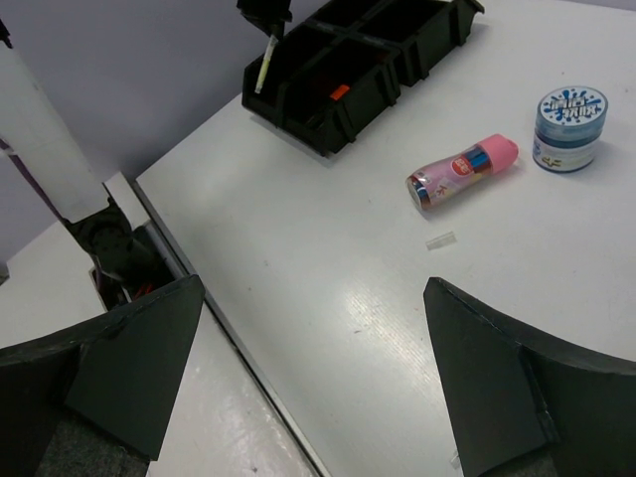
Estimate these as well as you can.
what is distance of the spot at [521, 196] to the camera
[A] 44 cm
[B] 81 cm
A

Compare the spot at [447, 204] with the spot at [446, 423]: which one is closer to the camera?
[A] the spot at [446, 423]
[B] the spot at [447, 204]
A

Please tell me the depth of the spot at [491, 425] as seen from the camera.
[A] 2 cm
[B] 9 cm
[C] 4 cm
B

